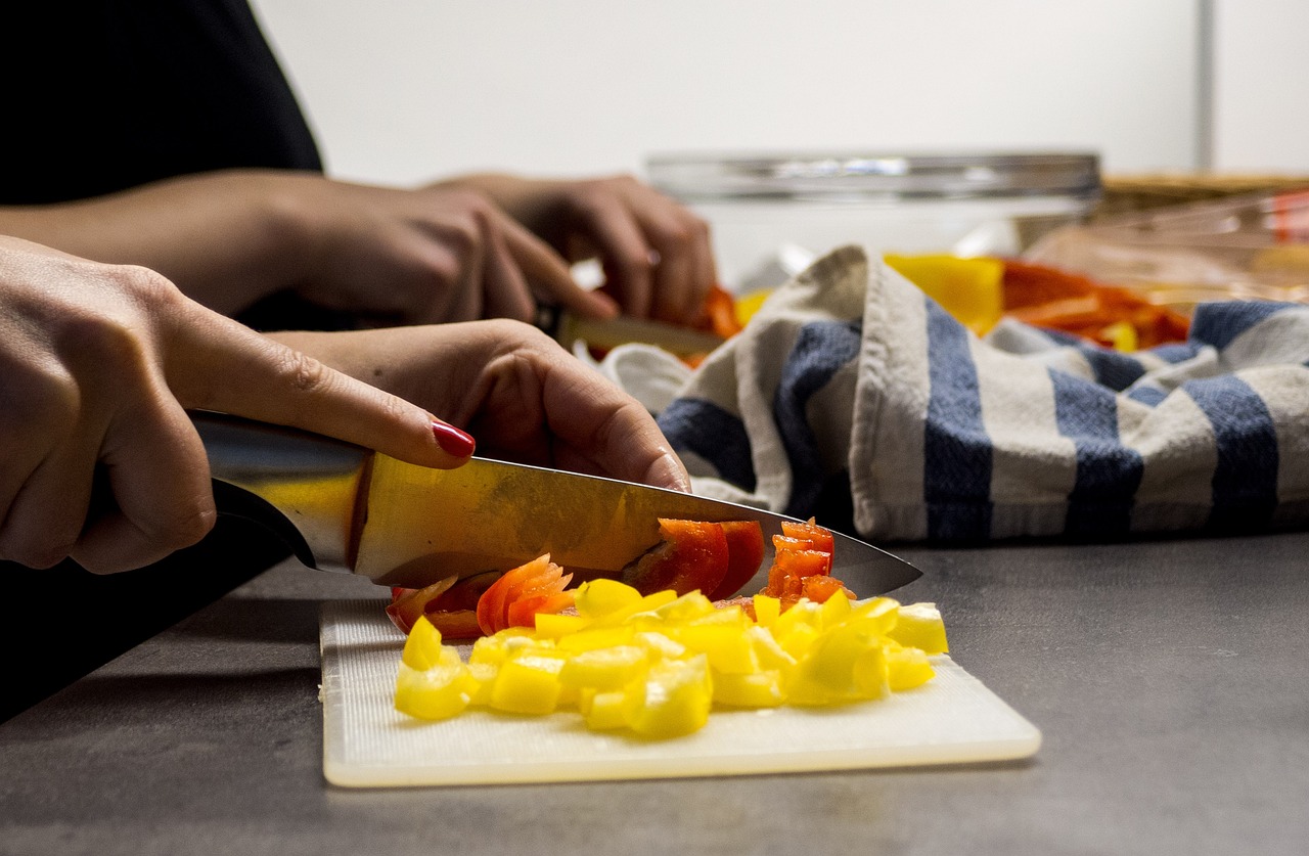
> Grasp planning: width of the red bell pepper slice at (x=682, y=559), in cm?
2.8 centimetres
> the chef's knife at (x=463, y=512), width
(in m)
0.037 metres
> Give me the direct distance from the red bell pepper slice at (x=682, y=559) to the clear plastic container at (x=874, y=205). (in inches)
20.3 inches
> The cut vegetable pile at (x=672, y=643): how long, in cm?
14.9 centimetres
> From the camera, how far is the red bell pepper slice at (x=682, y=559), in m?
0.601 metres
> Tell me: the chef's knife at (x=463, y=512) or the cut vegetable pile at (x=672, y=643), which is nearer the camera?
The cut vegetable pile
